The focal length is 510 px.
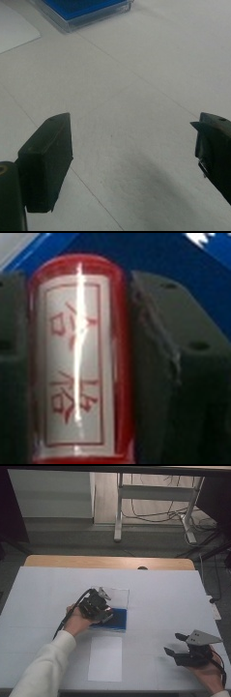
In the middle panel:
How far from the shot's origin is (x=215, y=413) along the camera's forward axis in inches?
3.48

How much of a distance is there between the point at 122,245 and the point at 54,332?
0.059 m

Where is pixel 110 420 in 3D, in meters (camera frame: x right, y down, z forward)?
(-0.001, 0.015, 0.102)

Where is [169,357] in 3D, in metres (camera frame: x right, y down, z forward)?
(0.009, 0.002, 0.087)

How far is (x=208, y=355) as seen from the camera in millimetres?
84

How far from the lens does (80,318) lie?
0.345ft

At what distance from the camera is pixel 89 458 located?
0.100 m

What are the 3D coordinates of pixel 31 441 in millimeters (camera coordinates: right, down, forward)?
(-16, 17, 91)

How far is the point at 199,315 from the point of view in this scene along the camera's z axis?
9.8cm

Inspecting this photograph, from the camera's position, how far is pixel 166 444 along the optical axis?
9.0cm

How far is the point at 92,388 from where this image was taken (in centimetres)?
10.2

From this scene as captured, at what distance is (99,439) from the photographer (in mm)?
100

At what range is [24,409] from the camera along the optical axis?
8.5 cm
